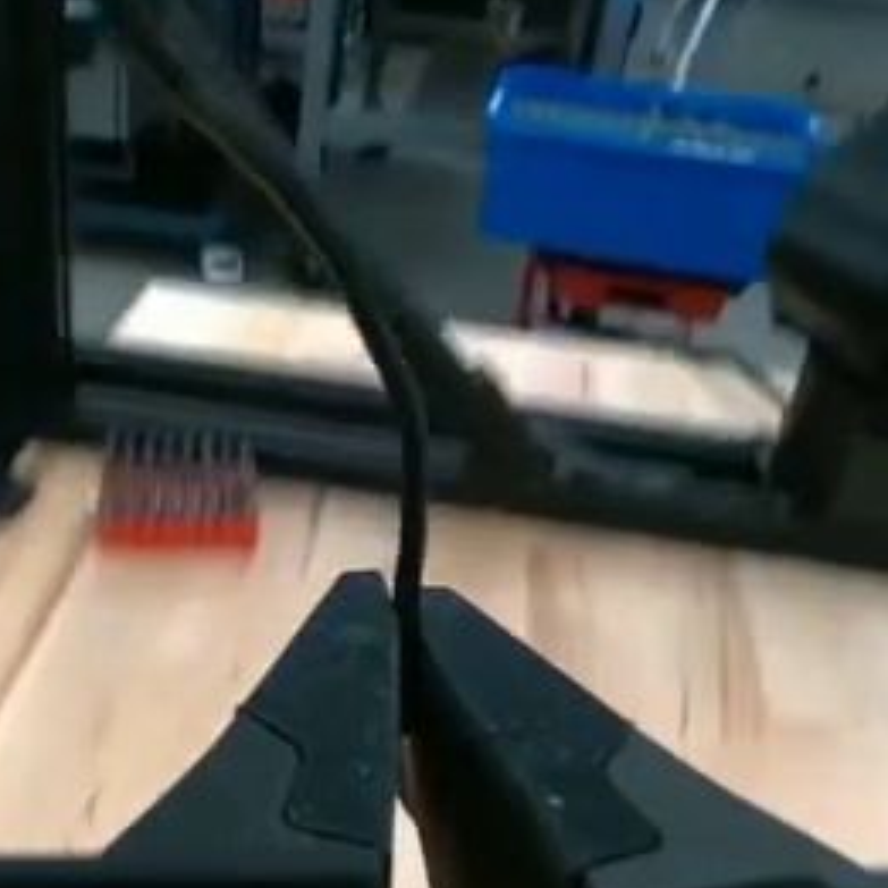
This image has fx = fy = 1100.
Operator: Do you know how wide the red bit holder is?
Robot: ~65 mm
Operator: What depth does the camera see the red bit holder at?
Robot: ~450 mm
